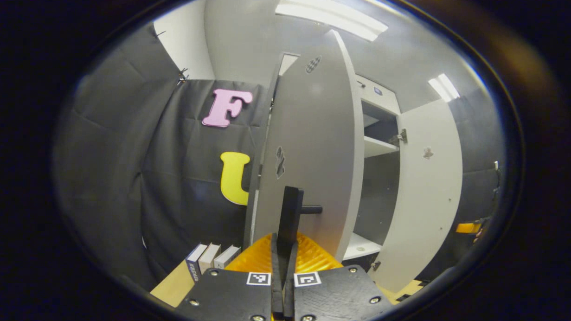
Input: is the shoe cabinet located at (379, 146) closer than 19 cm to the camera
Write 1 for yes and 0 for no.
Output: 0
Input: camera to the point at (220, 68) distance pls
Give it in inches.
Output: 73.6 in
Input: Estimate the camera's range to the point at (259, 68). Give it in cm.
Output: 187.9 cm
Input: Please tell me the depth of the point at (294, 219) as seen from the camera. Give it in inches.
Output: 4.5 in
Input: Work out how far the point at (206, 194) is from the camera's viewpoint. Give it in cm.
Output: 68.0 cm
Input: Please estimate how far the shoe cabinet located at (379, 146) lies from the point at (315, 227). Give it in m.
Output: 0.478 m
